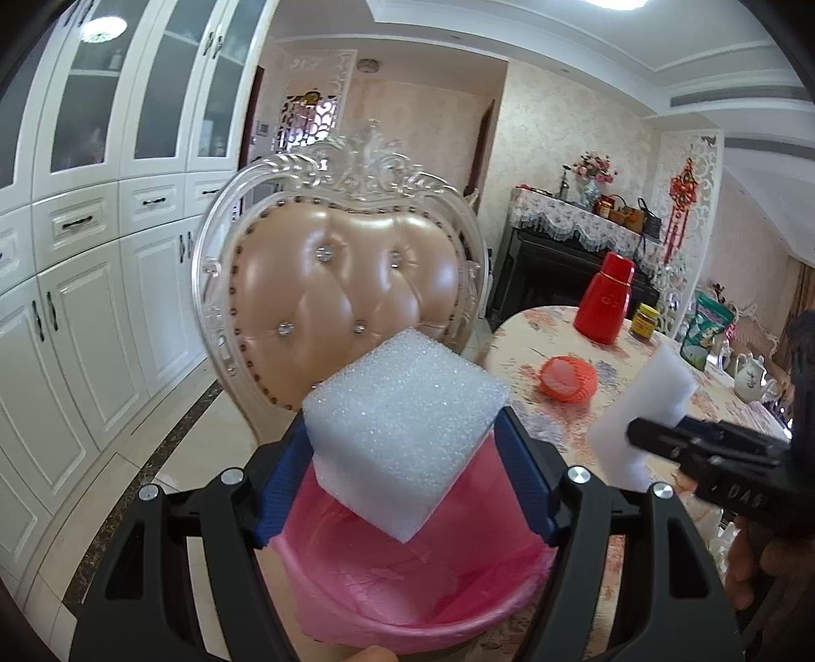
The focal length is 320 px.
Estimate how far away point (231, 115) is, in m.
1.097
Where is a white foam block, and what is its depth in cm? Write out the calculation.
Position in the image: (400, 421)
Edges: (329, 378), (462, 470)
Span in pixels = √((462 - 329)² + (470 - 378)²) = 162 px
Real span ≈ 5.1 cm
Distance = focal length × real span / span in pixels = 320 × 5.1 / 162 = 10.1 cm
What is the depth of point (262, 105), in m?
2.253
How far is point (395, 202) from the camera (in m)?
0.529
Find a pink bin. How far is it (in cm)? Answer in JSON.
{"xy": [363, 589], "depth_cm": 27.5}
